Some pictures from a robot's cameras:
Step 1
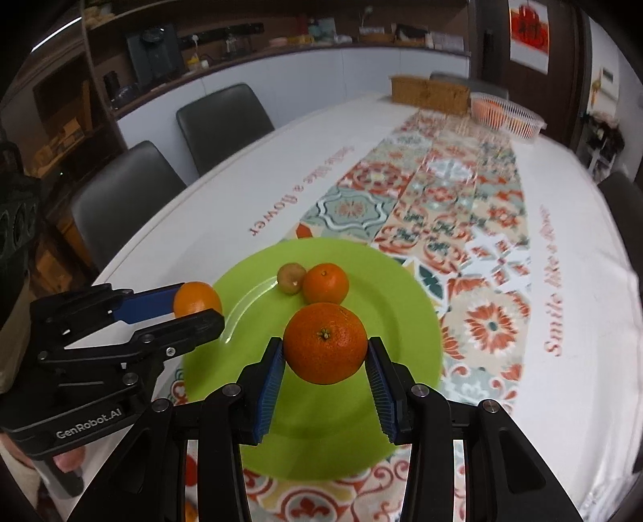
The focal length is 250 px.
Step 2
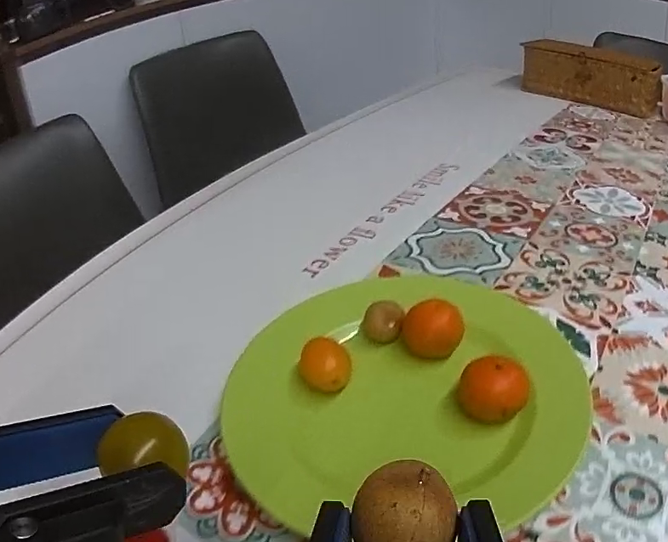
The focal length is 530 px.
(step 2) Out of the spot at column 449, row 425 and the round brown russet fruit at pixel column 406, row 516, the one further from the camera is the spot at column 449, row 425.
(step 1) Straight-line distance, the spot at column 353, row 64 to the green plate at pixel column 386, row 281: one hundred eighty-five centimetres.
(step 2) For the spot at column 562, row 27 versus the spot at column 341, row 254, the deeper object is the spot at column 562, row 27.
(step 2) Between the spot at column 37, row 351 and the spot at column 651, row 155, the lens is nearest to the spot at column 37, row 351.
